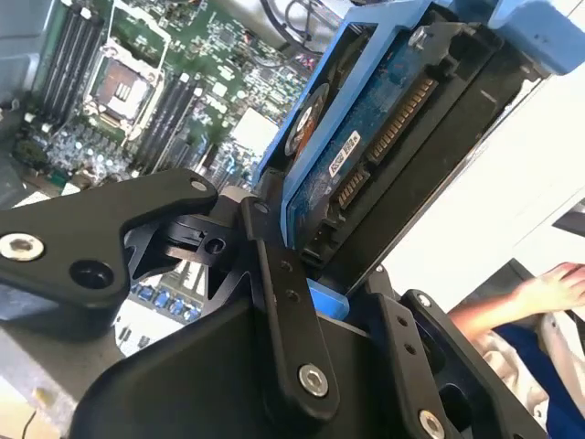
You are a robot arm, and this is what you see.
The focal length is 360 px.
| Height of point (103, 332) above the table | 405 mm |
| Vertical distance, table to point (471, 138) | 366 mm |
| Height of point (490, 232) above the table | 0 mm |
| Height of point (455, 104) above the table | 363 mm |
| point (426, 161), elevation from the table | 365 mm |
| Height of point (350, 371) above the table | 403 mm |
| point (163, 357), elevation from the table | 410 mm |
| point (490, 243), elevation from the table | 0 mm |
